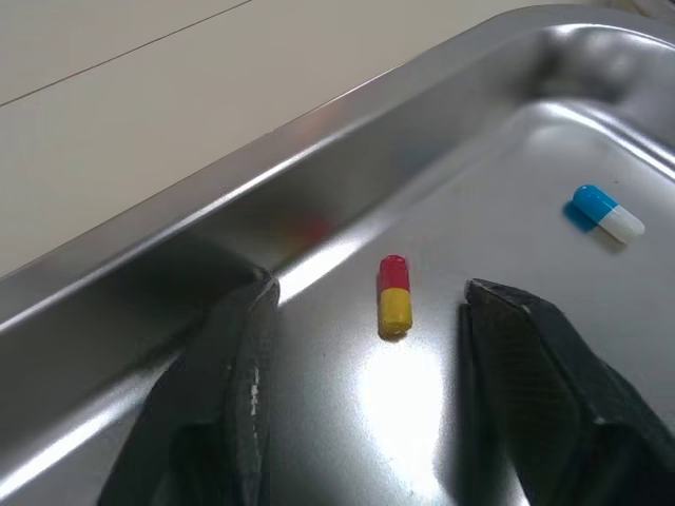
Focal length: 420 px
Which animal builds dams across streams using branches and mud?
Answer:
The beaver
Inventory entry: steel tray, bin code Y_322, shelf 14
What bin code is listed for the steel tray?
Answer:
Y_322
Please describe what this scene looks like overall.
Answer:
Two small two-coloured capsules, one red and yellow and the other blue and white, lie on a shiny metal surface with raised edges. Two dark gripper fingers reach in from the bottom, on either side of the red and yellow one. A plain cream-coloured surface with a thin dark line is visible beyond the metal rim.
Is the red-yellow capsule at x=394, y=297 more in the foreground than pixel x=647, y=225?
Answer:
Yes
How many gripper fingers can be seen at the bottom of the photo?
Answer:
There are two gripper fingers in view.
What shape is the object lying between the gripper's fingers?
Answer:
A small cylinder with rounded ends
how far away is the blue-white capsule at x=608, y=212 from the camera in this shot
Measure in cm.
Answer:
Approximately 11.6 centimetres
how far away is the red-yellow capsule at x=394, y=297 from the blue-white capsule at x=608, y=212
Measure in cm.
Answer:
Approximately 6.7 centimetres
